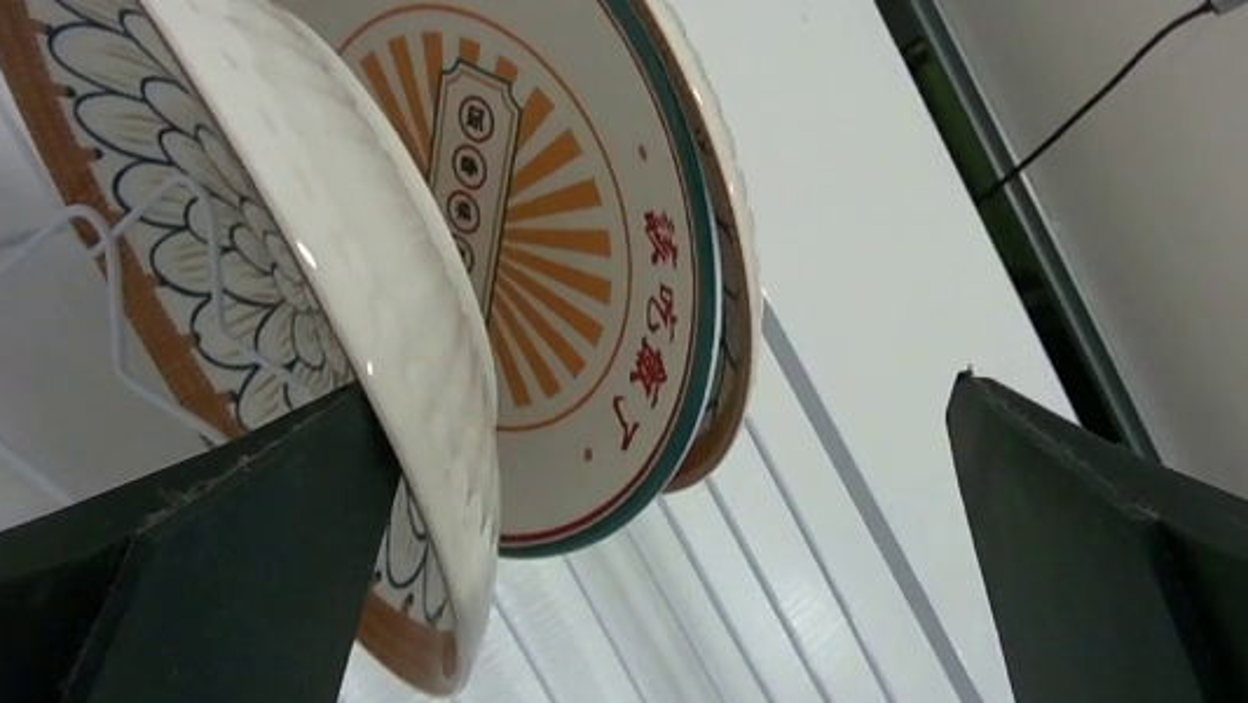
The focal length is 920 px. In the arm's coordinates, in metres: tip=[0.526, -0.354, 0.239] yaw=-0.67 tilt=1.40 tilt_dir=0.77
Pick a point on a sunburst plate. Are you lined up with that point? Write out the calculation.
Sunburst plate: at (530, 223)
Where the gripper would land if lowered straight down: (287, 585)
Offset right in the picture ≈ 0.009 m
Offset up in the picture ≈ 0.074 m
Picture right, in the arm's axes = (cos(yaw), sin(yaw)) = (cos(-0.67), sin(-0.67)) = (0.784, -0.621)
Picture up, in the arm's axes = (-sin(yaw), cos(yaw)) = (0.621, 0.784)
Move = offset right × picture right + offset up × picture up = 0.009 × (0.784, -0.621) + 0.074 × (0.621, 0.784) = (0.053, 0.052) m
New position = tip + move = (0.526, -0.354) + (0.053, 0.052) = (0.579, -0.302) m
Length of the move = √(0.053² + 0.052²) = 0.074 m
Lined up (within 0.02 m)? 0.074 ≥ 0.02, so no
